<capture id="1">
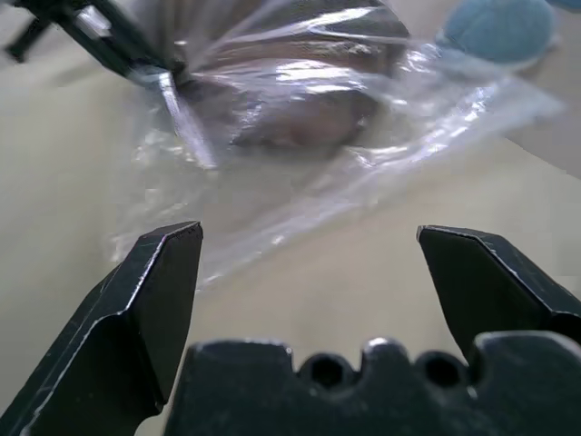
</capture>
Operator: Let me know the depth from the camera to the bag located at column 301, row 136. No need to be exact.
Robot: approx. 22 cm
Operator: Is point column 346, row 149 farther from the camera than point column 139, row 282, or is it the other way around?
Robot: point column 346, row 149
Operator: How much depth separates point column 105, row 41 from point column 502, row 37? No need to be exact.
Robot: approx. 6 cm
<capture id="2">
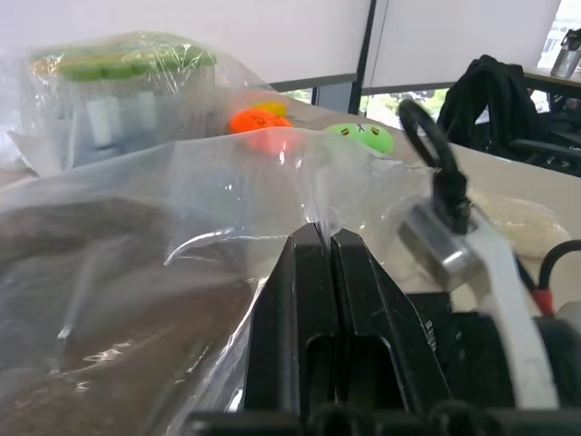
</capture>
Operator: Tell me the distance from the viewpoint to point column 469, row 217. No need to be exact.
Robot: approx. 13 cm
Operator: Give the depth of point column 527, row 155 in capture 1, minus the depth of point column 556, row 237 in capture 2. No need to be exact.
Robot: -7 cm
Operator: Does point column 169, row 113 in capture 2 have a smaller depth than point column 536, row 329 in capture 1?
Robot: no
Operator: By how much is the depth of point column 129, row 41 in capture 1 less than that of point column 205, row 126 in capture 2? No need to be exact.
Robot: 16 cm
